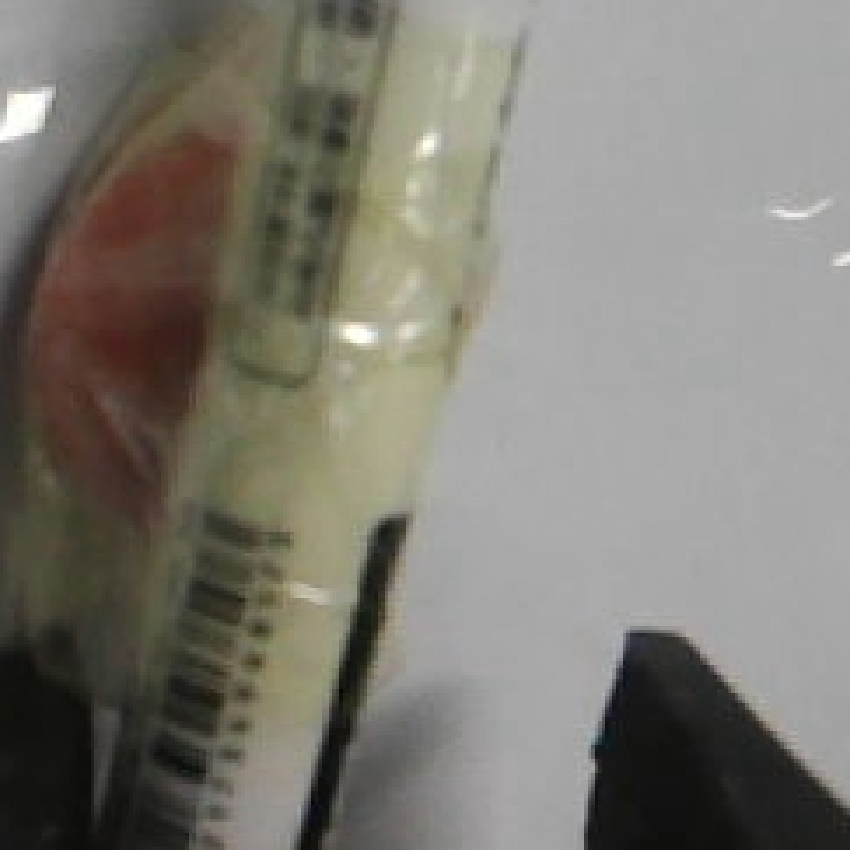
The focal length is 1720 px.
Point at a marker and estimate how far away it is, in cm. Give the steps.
Location: (369, 169)
Endpoints: (222, 298), (458, 350)
Apparent size = √((458 − 222)² + (350 − 298)²) = 242 px
True size ≈ 1.4 cm
Depth = focal length × true size ÷ apparent size = 1720 × 1.4 ÷ 242 = 10.0 cm
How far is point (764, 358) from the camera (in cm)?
14.8
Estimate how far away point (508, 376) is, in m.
0.138
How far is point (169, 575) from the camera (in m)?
0.098
